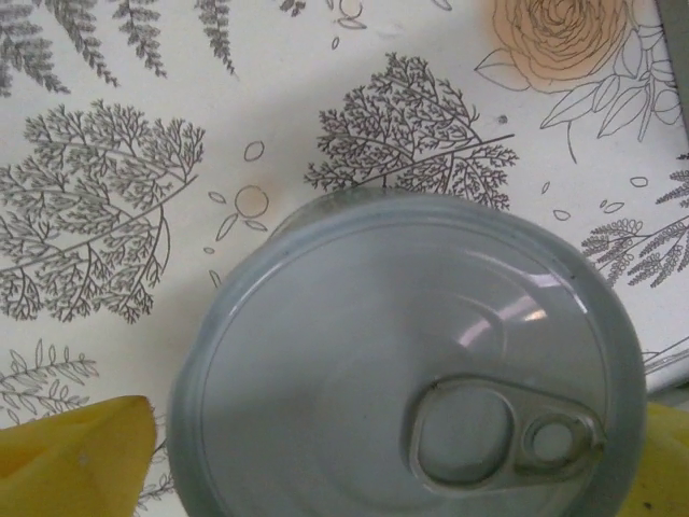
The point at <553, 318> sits 64 millimetres from the camera.
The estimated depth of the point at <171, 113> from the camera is 111 millimetres.
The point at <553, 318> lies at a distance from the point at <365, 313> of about 29 millimetres.
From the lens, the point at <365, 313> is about 62 millimetres away.
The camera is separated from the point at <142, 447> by 90 millimetres.
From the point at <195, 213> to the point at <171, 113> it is 27 millimetres.
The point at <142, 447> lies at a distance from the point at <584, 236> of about 129 millimetres.
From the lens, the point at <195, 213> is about 116 millimetres away.
